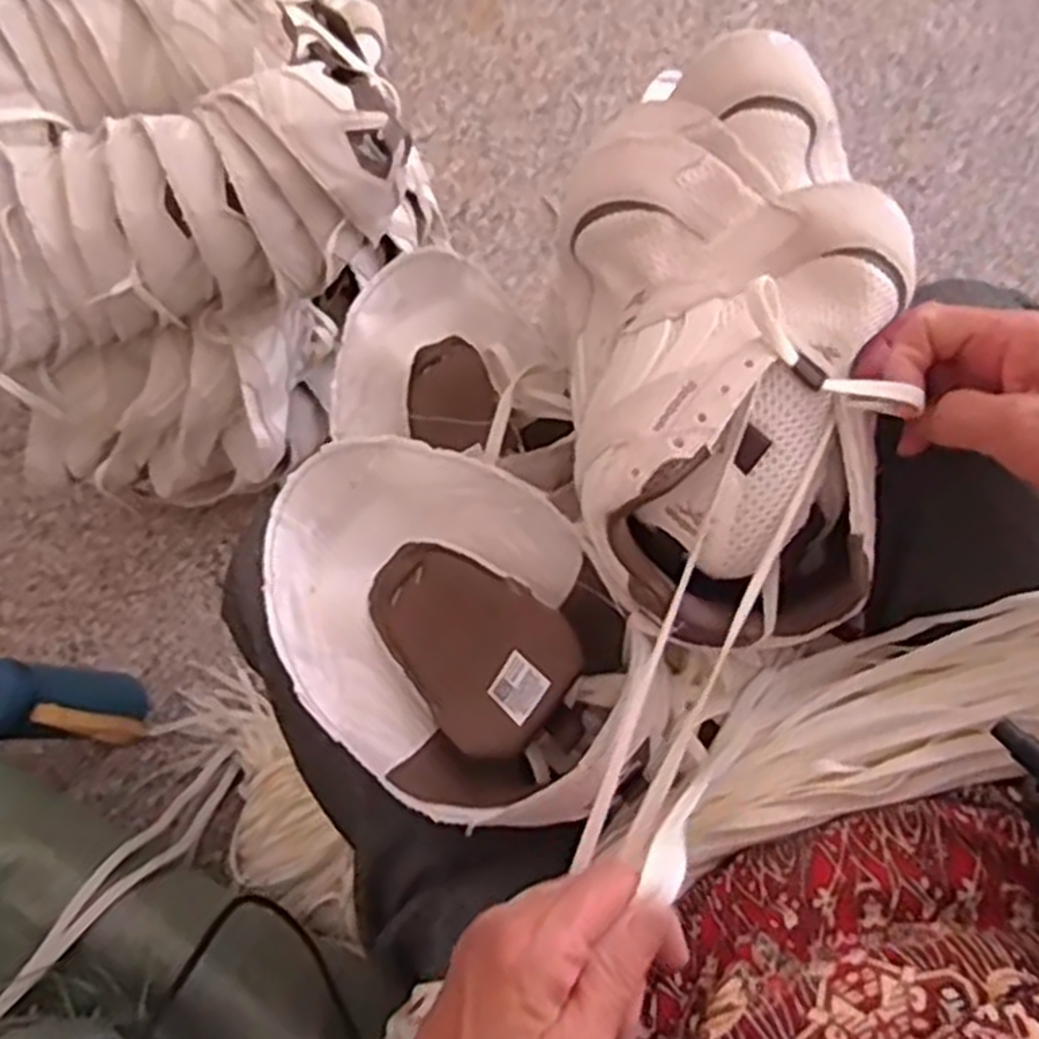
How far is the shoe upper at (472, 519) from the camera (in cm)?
43.4
